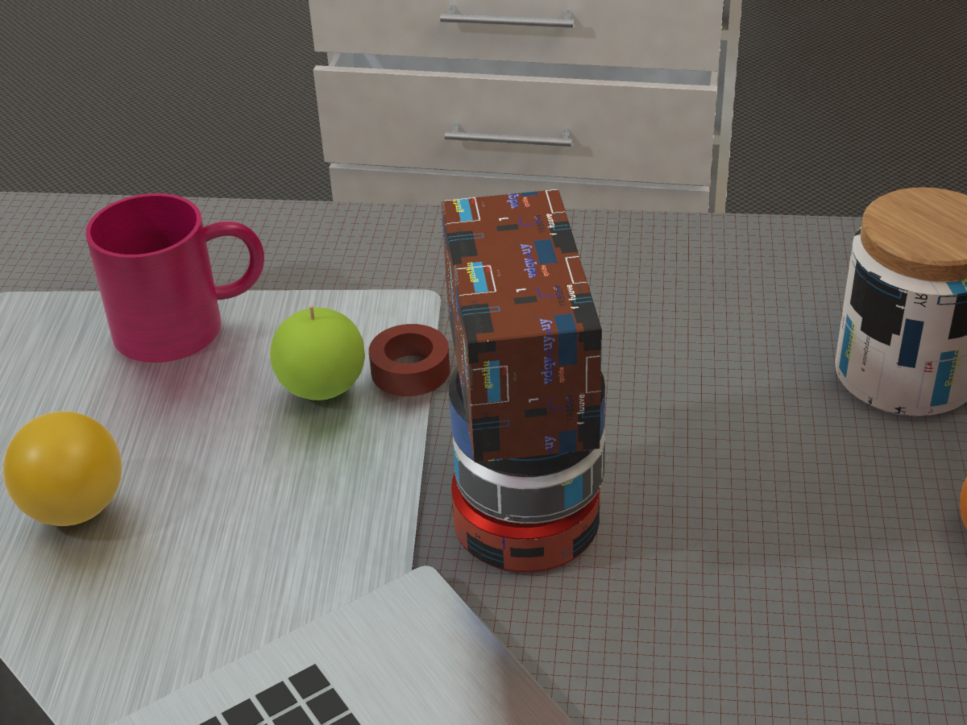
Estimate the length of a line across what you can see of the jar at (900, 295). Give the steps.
Actual span ≈ 13.9 cm
Endpoints: (900, 189), (900, 415)
Apparent span = 415 - 189 = 226 px
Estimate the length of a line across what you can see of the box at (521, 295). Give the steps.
Actual span ≈ 14.5 cm
Endpoints: (510, 194), (540, 454)
Apparent span = √((540 - 510)² + (454 - 194)²) = 262 px
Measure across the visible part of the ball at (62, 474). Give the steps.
Actual span ≈ 6.5 cm
Endpoints: (62, 411), (62, 525)
Apparent span = 525 - 411 = 114 px
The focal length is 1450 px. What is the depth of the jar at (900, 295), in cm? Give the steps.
Depth = focal length · actual span / apparent span = 1450 · 13.9 / 226 = 89.2 cm
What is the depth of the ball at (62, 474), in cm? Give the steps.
Depth = focal length · actual span / apparent span = 1450 · 6.5 / 114 = 82.7 cm
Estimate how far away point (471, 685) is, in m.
0.741
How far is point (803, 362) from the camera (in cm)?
95.3
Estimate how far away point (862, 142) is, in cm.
295.2
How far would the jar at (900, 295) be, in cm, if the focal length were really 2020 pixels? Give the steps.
Depth = focal length · actual span / apparent span = 2020 · 13.9 / 226 = 124.2 cm
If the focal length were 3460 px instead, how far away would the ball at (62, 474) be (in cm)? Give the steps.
Depth = focal length · actual span / apparent span = 3460 · 6.5 / 114 = 197.3 cm
